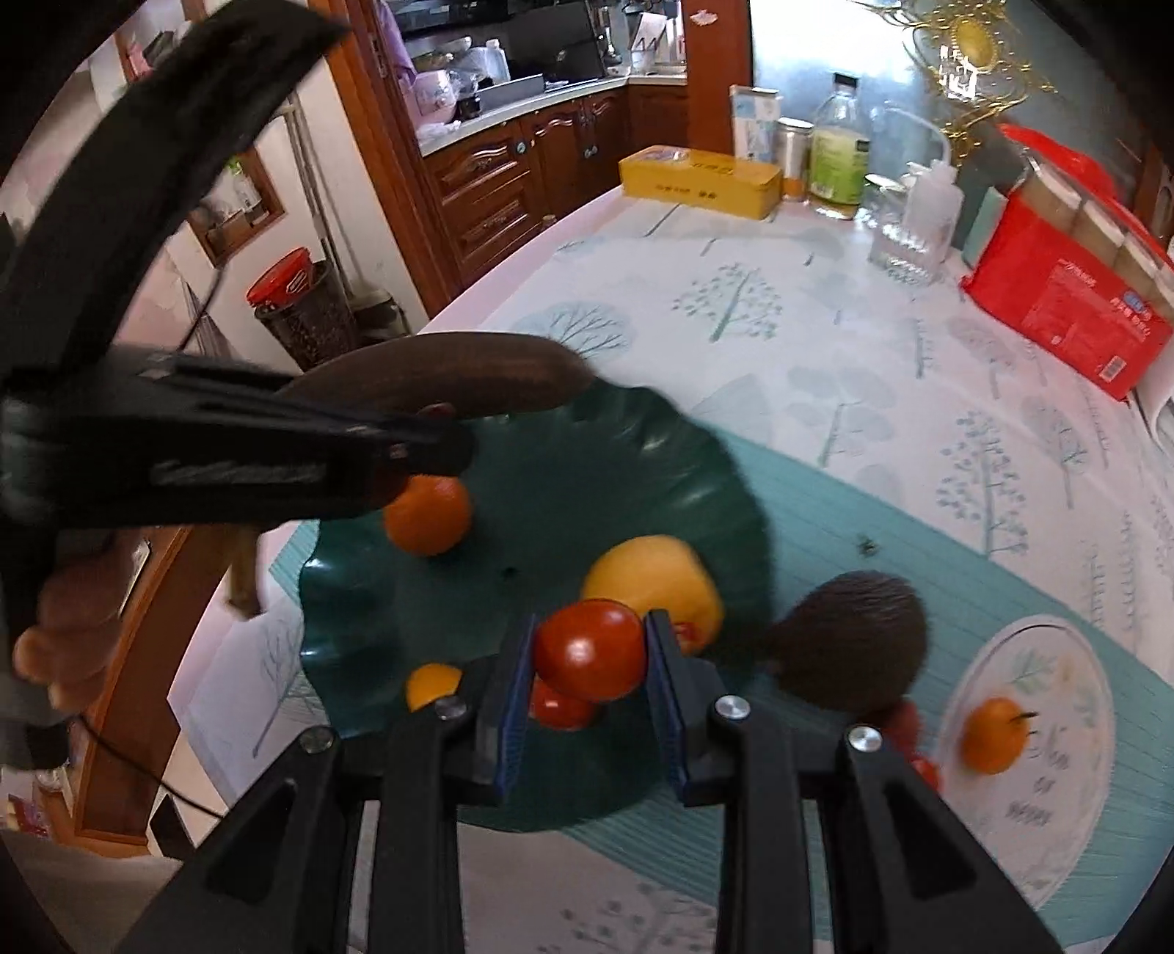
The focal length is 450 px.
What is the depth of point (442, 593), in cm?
21.8
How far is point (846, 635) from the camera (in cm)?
14.1
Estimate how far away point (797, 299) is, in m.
0.32
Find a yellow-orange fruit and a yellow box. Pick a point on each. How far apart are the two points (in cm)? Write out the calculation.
Yellow-orange fruit: at (661, 577), depth ≈ 16.3 cm
Yellow box: at (695, 180), depth ≈ 40.2 cm
Offset in the image plane ≈ 40.6 cm
Depth offset = 40.2 - 16.3 = 23.9 cm
Distance = √(offset in the image plane² + depth offset²) = √(40.6² + 23.9²) = 47.1 cm
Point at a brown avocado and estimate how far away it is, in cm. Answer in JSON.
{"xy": [844, 641], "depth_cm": 14.1}
